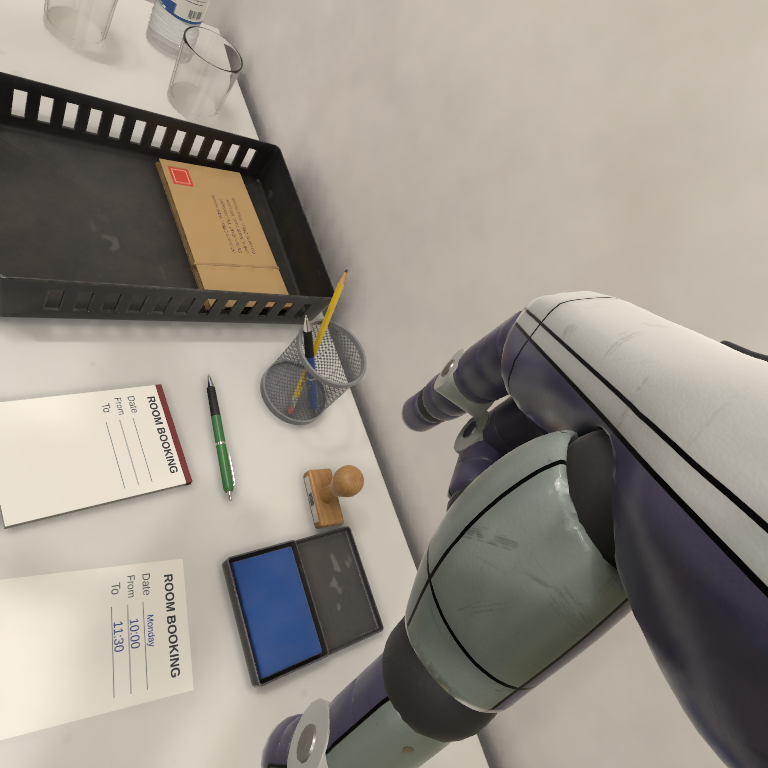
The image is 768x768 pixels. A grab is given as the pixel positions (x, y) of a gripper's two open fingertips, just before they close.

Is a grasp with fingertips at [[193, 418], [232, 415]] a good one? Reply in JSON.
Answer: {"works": true}

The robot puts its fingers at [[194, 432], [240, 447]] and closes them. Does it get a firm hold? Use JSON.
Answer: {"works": true}

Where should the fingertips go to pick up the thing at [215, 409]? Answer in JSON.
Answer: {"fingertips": [[202, 437], [231, 436]]}

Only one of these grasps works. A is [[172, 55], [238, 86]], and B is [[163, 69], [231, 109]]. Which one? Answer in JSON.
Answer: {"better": "A", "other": "slips"}

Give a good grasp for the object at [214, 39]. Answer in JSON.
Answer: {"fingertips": [[173, 48], [238, 87]]}

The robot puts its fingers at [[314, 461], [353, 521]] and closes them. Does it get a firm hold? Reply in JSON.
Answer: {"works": true}

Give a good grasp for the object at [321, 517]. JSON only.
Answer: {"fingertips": [[334, 454], [353, 520]]}

